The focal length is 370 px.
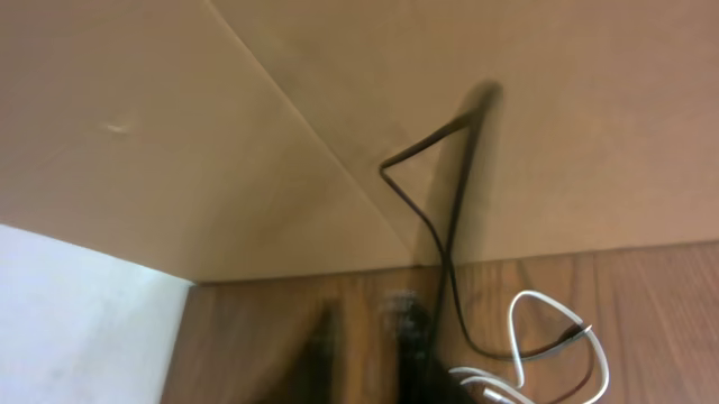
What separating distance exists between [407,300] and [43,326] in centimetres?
44.5

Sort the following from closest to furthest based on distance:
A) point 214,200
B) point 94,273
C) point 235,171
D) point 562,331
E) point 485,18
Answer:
point 485,18 < point 235,171 < point 214,200 < point 562,331 < point 94,273

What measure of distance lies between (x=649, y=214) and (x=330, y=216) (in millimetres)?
306

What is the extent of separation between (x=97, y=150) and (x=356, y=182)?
20.0 centimetres

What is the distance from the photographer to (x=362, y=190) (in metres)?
0.317

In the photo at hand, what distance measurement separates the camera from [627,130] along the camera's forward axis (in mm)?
236

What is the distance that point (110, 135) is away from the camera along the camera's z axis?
25.5 centimetres

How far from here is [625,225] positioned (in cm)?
36.7

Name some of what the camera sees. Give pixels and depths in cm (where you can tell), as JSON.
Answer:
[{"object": "black cord", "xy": [449, 237]}, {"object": "tan cardboard wall", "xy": [338, 112], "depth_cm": 22.6}, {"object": "white cord", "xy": [516, 338]}]

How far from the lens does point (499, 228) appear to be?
1.252 ft

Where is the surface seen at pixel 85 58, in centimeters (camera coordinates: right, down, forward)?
(-14.4, -7.6, 19.3)

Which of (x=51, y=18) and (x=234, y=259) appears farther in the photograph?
(x=234, y=259)

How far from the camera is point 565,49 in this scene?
0.593ft

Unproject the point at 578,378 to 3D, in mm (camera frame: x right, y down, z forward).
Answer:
(236, 190, 384)

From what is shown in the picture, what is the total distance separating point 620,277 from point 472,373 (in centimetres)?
20.2

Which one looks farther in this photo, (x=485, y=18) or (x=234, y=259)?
(x=234, y=259)

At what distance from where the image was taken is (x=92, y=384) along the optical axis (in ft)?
1.533

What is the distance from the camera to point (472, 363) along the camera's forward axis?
42.8 centimetres
